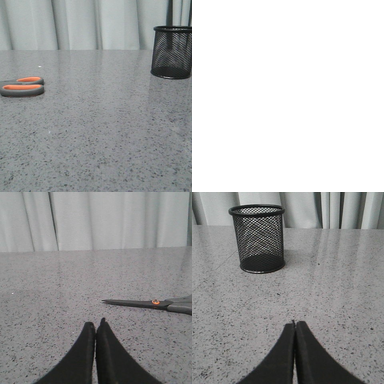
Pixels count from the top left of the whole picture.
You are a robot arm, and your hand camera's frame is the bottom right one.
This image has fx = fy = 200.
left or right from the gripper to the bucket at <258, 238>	left
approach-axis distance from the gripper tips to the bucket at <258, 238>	22.1 cm
